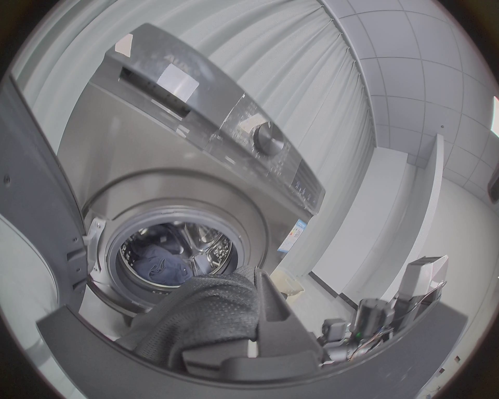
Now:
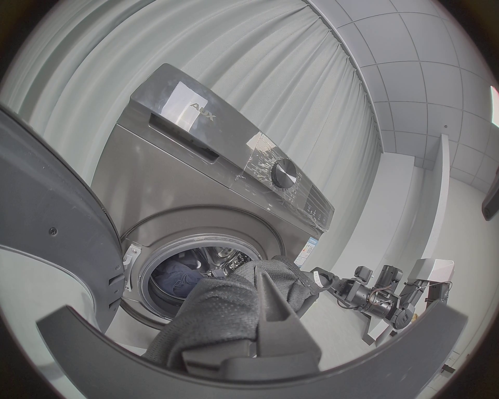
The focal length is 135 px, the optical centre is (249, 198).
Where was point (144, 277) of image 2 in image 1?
[111, 255]
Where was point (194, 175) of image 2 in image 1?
[163, 133]
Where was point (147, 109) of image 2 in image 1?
[118, 62]
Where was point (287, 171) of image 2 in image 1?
[272, 136]
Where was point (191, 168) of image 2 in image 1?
[160, 125]
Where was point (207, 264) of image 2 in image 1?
[189, 249]
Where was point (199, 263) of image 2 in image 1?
[181, 248]
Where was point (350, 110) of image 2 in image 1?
[346, 100]
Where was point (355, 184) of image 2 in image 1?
[347, 175]
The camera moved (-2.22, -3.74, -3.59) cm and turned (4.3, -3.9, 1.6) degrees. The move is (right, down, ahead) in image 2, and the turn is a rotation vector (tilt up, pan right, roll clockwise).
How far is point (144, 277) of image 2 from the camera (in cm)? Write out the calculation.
Match in image 1: (111, 255)
Lens distortion: too large to triangulate
Depth by eye ≈ 21.2 cm
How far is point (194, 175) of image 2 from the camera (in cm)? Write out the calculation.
Match in image 1: (163, 133)
Lens distortion: too large to triangulate
Depth by eye ≈ 20.5 cm
